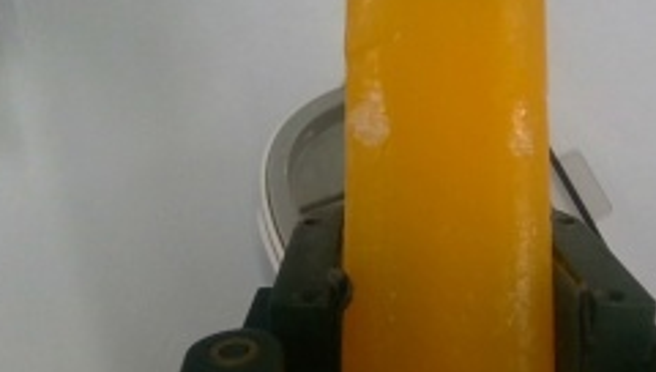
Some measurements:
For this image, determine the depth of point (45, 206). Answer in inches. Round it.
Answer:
9 in.
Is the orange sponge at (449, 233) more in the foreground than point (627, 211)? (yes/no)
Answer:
Yes.
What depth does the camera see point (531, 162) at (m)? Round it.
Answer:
0.08 m.
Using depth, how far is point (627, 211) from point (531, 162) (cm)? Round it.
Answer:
16 cm.
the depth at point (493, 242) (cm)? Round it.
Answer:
8 cm.
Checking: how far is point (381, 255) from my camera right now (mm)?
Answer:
82 mm.
